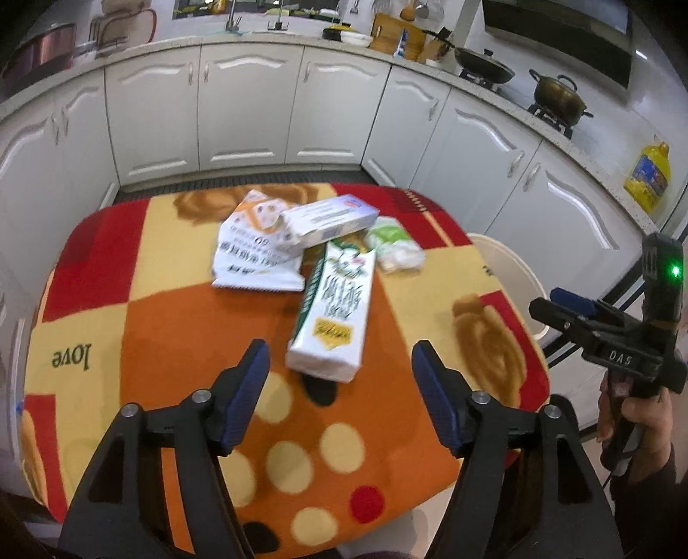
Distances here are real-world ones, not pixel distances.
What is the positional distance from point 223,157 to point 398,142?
0.862 meters

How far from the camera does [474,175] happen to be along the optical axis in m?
0.812

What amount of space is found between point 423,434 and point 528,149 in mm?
839

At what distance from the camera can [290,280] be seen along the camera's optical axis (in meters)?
0.211

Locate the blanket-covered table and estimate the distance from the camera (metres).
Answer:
[173, 326], 0.189 metres

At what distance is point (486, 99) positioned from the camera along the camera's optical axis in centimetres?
63.5

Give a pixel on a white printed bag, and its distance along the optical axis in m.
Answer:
[253, 254], 0.231 m

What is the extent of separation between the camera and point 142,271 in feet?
0.697

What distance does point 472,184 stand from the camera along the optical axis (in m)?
0.831

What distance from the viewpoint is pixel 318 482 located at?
0.140 m

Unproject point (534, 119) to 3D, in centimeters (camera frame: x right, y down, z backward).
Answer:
(56.9, -47.7, -50.8)

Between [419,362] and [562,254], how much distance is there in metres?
0.777

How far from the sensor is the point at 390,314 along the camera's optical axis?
24.7 centimetres

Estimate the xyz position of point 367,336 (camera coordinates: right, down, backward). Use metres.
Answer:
(0.023, 0.048, -0.226)

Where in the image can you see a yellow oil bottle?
(646, 179)

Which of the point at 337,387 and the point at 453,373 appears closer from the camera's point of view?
the point at 453,373

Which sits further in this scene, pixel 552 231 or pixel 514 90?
pixel 514 90

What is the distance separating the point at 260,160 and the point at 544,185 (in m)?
1.251

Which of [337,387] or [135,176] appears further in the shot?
[135,176]

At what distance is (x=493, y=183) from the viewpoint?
750 millimetres
